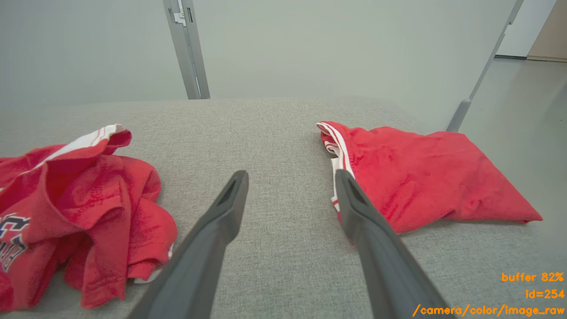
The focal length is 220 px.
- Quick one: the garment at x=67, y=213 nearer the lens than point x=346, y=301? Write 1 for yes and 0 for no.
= 1
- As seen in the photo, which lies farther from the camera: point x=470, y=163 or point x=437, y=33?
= point x=437, y=33
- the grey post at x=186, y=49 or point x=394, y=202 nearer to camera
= point x=394, y=202
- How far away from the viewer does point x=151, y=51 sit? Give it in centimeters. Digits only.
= 63.0
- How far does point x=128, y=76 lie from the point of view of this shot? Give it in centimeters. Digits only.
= 66.7
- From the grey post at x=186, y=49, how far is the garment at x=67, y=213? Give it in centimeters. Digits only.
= 63.9
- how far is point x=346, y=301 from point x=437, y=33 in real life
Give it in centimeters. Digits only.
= 81.6
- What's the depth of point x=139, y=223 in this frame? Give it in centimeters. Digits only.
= 16.8
